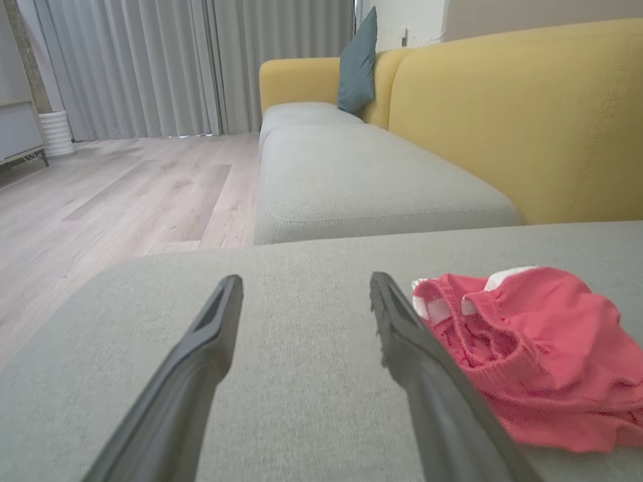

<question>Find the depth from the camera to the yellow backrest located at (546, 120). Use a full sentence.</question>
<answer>The estimated depth of the yellow backrest located at (546, 120) from the camera is 0.69 m.</answer>
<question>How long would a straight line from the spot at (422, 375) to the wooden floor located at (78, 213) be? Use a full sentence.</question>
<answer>The wooden floor located at (78, 213) lies at a distance from the spot at (422, 375) of about 1.94 m.</answer>
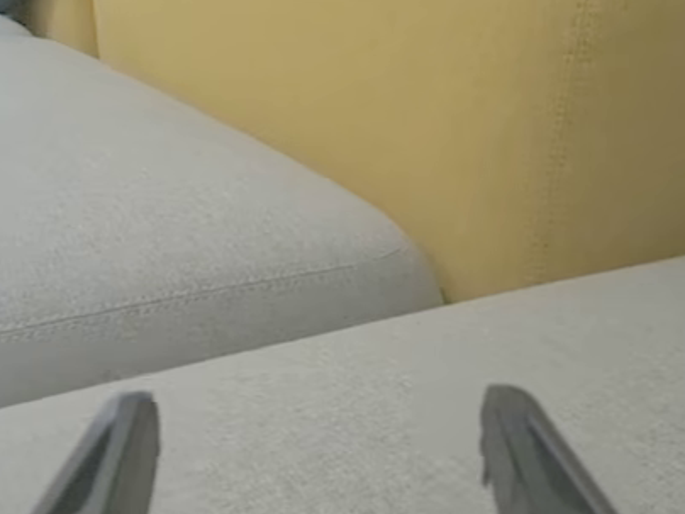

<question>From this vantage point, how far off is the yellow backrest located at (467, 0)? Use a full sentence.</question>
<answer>Along the camera's viewing axis, the yellow backrest located at (467, 0) is 0.65 m out.</answer>
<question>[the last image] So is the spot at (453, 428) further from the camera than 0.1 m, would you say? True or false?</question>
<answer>True</answer>
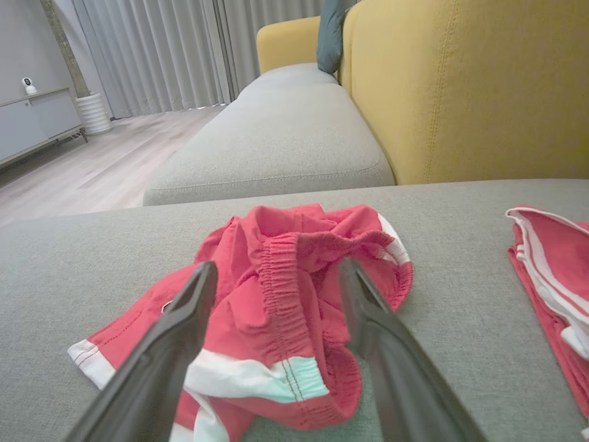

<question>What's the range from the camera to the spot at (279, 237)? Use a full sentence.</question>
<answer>From the lens, the spot at (279, 237) is about 0.17 m away.</answer>
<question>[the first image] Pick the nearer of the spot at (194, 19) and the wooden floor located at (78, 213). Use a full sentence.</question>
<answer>The spot at (194, 19) and the wooden floor located at (78, 213) differ in depth, and the closer of them is the wooden floor located at (78, 213).</answer>
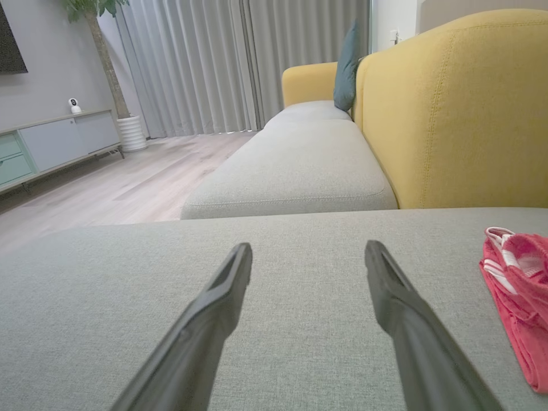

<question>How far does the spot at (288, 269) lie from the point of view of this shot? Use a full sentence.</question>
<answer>From where the picture was taken, the spot at (288, 269) is about 0.34 m away.</answer>
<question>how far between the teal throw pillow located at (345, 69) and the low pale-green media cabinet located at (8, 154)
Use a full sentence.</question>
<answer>Taking depth into account, the teal throw pillow located at (345, 69) and the low pale-green media cabinet located at (8, 154) are 2.29 m apart.</answer>
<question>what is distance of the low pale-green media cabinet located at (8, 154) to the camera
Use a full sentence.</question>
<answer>Relative to the camera, the low pale-green media cabinet located at (8, 154) sits at a depth of 2.04 m.</answer>
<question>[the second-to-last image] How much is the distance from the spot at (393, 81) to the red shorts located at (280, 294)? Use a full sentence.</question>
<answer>The estimated distance from the red shorts located at (280, 294) to the spot at (393, 81) is 0.65 m.</answer>
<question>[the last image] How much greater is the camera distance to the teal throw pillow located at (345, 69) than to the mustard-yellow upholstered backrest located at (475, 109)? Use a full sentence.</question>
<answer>The teal throw pillow located at (345, 69) is farther from the camera than the mustard-yellow upholstered backrest located at (475, 109) by 1.25 m.</answer>
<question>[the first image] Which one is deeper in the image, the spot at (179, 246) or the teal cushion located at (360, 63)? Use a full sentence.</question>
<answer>Of the teal cushion located at (360, 63) and the spot at (179, 246), the more remote from the camera is the teal cushion located at (360, 63).</answer>
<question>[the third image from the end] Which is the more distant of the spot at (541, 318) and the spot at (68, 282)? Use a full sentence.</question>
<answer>Seen from the camera, of the spot at (541, 318) and the spot at (68, 282) the further one is the spot at (68, 282).</answer>
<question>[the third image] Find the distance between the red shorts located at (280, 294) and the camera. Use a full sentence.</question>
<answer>The red shorts located at (280, 294) appear at a camera distance of 0.15 m.</answer>
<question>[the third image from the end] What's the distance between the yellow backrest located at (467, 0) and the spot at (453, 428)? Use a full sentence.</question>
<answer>The vector from the yellow backrest located at (467, 0) to the spot at (453, 428) has a length of 0.42 m.</answer>
